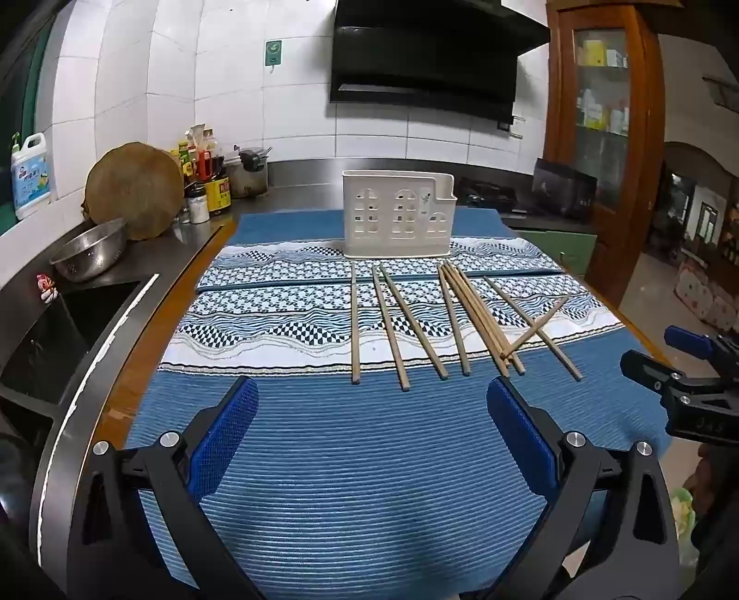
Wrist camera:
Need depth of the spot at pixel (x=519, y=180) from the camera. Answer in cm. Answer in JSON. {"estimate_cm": 134.6}
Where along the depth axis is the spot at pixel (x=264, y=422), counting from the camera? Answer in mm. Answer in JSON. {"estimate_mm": 221}
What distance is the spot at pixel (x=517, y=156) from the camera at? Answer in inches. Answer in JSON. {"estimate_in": 50.9}
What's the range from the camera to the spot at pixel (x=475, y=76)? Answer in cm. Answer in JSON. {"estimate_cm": 95.8}
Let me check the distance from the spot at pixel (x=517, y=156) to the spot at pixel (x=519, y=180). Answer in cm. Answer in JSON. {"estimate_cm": 14.0}
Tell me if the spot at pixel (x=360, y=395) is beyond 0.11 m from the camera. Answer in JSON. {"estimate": true}
